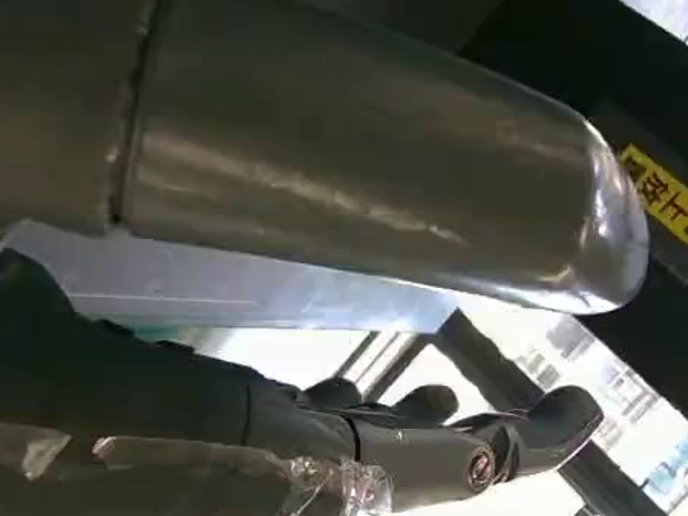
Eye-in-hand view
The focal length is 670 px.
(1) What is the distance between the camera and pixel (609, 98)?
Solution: Pixel (609, 98) sits about 346 mm away.
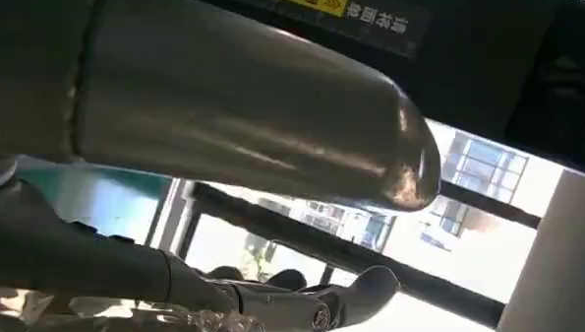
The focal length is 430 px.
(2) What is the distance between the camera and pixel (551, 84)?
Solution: Pixel (551, 84) sits about 402 mm away.
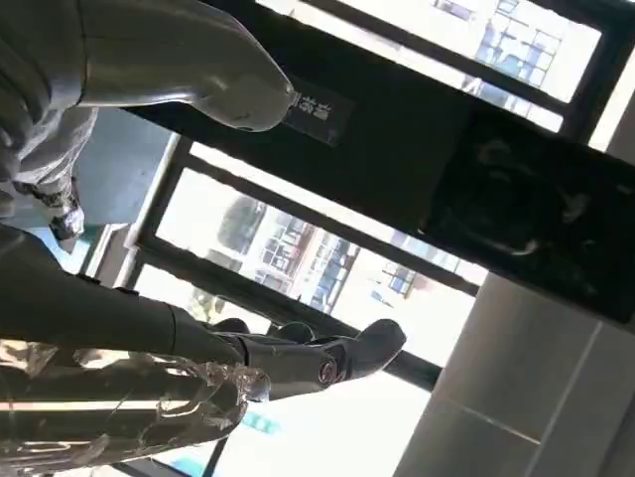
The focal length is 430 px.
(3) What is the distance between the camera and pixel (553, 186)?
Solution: Pixel (553, 186) sits about 417 mm away.
